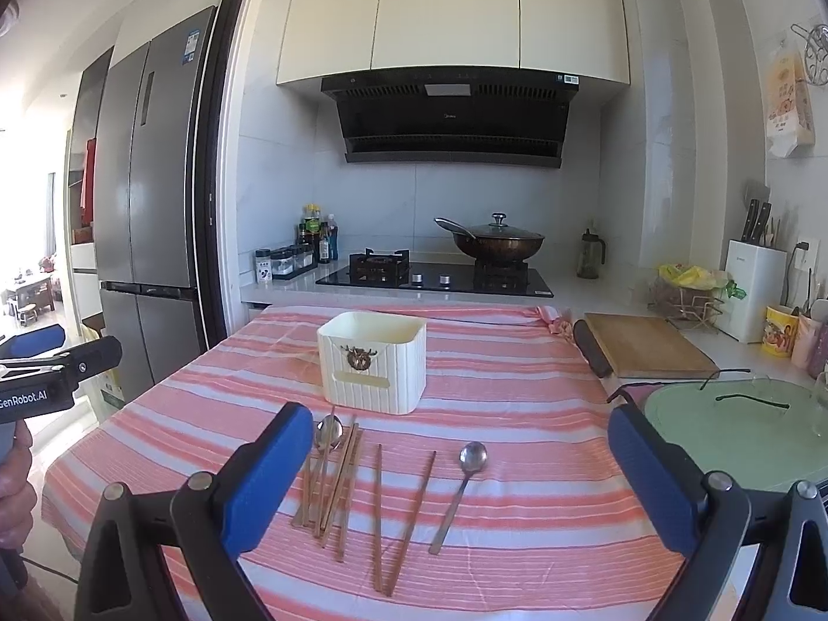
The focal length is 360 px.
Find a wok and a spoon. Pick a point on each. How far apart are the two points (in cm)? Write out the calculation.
Wok: pixel (492, 243), depth ≈ 109.8 cm
Spoon: pixel (473, 459), depth ≈ 42.5 cm
Difference in the image plane ≈ 38.4 cm
Depth difference = 109.8 − 42.5 = 67.3 cm
Distance = √(difference in the image plane² + depth difference²) = √(38.4² + 67.3²) = 77.5 cm
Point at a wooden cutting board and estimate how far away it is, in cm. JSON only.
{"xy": [641, 348], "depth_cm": 62.5}
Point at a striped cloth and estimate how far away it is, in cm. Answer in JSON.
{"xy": [551, 559], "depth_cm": 28.2}
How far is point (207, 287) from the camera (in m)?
0.95
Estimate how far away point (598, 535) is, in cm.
30.4
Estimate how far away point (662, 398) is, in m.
0.45
